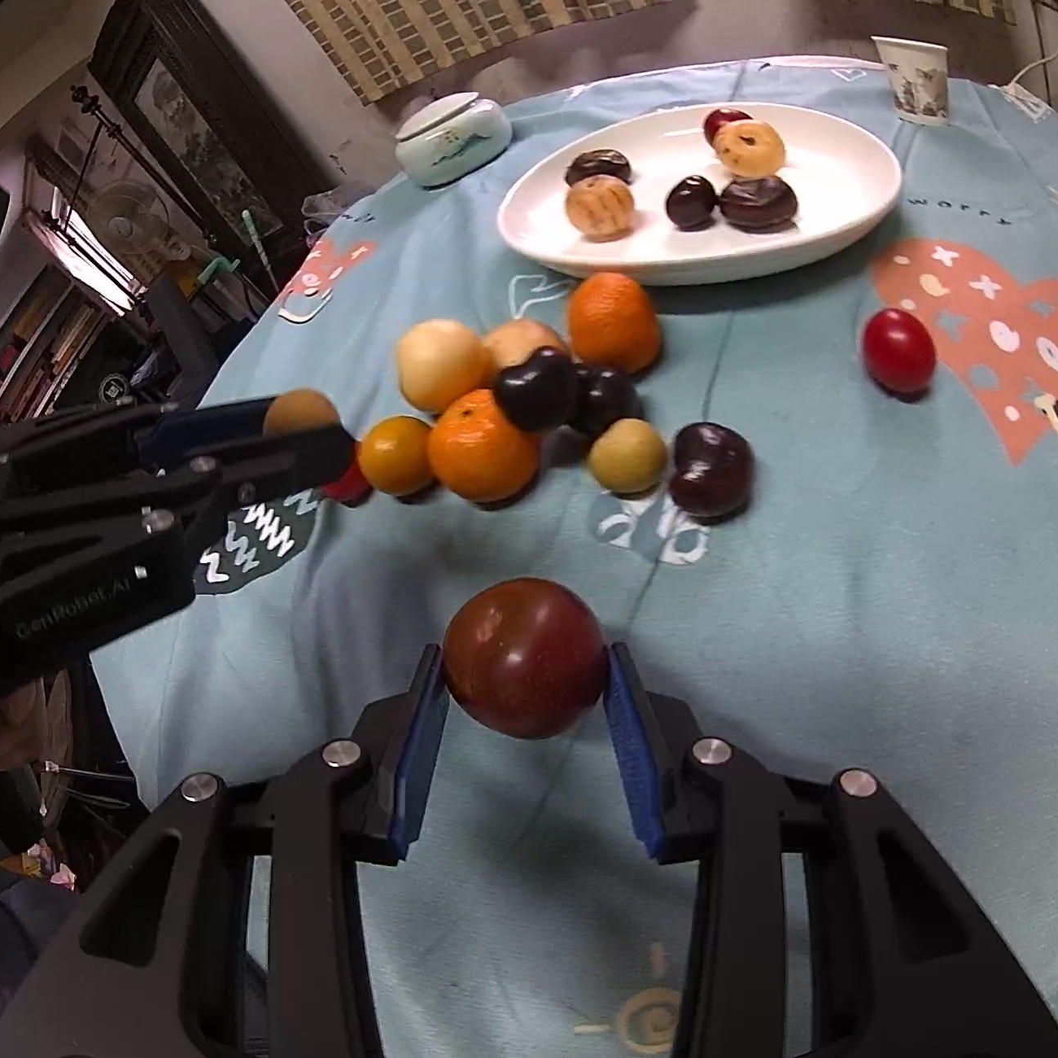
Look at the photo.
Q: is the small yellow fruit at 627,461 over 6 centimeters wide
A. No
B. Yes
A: A
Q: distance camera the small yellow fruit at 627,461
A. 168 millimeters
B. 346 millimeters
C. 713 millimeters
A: A
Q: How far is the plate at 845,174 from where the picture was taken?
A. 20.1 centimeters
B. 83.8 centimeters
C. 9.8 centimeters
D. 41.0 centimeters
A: A
